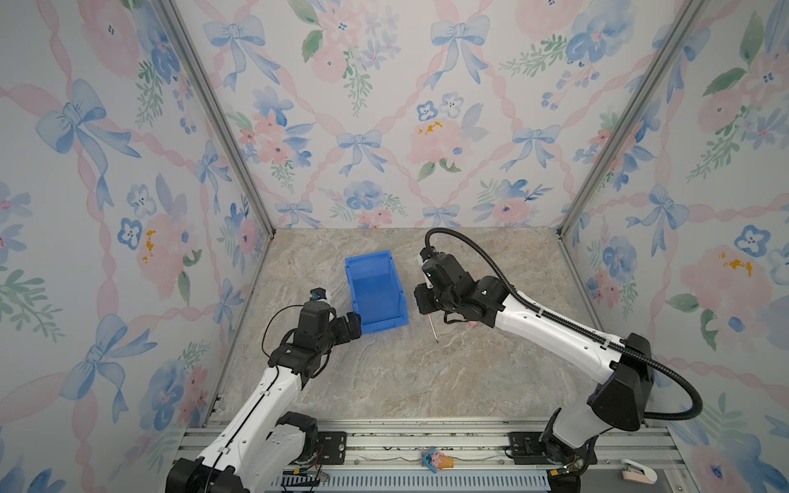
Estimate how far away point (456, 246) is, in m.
1.180
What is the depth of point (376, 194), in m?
1.136
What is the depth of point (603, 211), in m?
1.033
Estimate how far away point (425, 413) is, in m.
0.812
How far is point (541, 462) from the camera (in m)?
0.730
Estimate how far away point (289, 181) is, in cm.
108.8
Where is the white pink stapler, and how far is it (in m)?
(632, 471), 0.711 m
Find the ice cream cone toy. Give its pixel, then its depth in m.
(436, 461), 0.710 m
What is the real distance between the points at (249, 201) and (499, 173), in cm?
89.3
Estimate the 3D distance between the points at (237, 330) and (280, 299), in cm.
16.9
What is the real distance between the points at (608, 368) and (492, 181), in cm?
79.2
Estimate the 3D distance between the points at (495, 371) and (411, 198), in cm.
65.3
